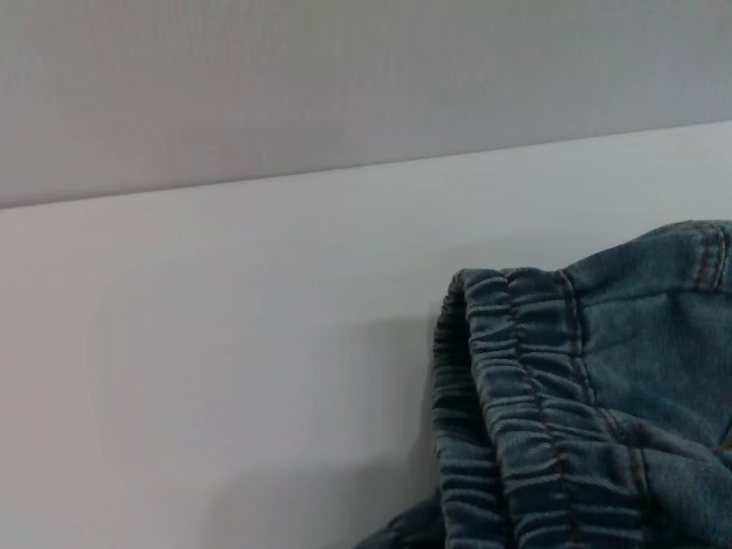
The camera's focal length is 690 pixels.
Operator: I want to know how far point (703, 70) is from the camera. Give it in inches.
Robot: ~15.0 inches
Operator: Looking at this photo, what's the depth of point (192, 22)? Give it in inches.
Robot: ~11.6 inches
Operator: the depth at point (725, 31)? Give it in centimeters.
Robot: ~36.5 centimeters
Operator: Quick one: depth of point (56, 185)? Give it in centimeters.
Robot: ~35.1 centimeters
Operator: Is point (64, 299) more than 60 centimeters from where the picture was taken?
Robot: no
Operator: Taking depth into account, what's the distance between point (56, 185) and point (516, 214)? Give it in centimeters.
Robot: ~23.3 centimeters
